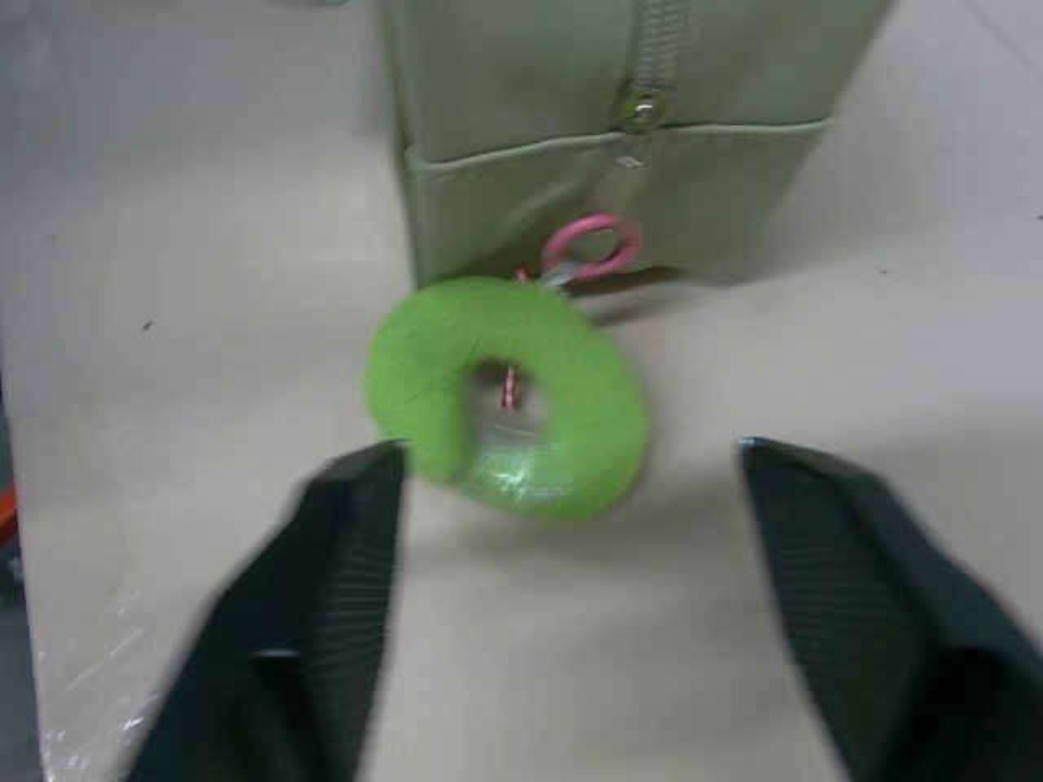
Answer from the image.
Query: What does the plush measure across? Roughly is fine.
Result: 0.07 m
Query: Estimate the distance from the camera to the plush. Roughly is fine.
Result: 0.17 m
